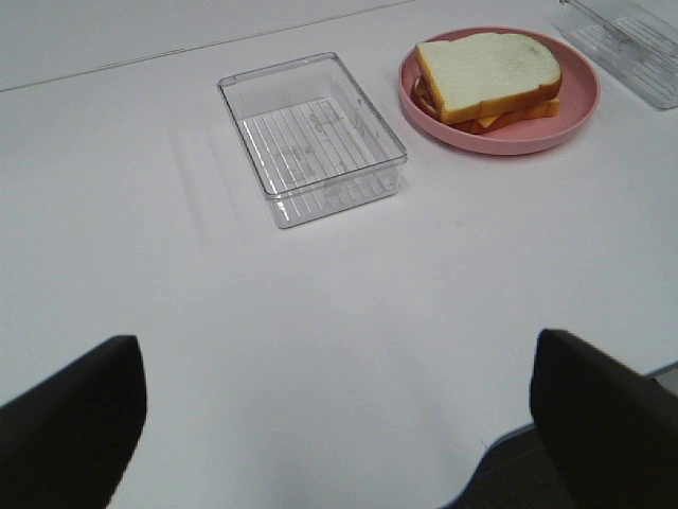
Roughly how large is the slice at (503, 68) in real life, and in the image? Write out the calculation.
Physical span ≈ 13.7 cm
Edges: (428, 85), (554, 57)
Span in pixels = √((554 − 428)² + (85 − 57)²) = 129 px
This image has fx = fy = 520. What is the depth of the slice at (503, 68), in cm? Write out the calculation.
Depth = focal length × physical span ÷ span in pixels = 520 × 13.7 ÷ 129 = 55.2 cm
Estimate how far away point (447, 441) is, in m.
0.35
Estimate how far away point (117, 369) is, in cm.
10.5
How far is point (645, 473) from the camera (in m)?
0.08
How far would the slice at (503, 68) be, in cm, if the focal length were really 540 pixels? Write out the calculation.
Depth = focal length × physical span ÷ span in pixels = 540 × 13.7 ÷ 129 = 57.3 cm
